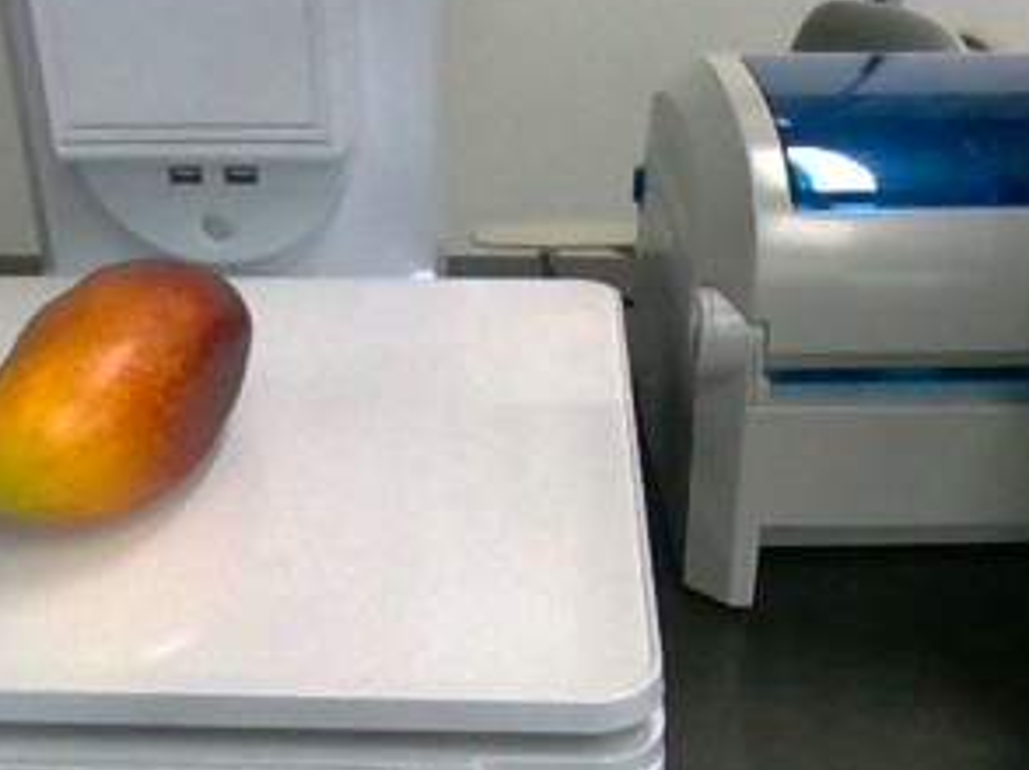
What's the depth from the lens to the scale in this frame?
40.1 centimetres.
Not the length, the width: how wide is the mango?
6.0 centimetres.
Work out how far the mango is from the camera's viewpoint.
37.7 centimetres.
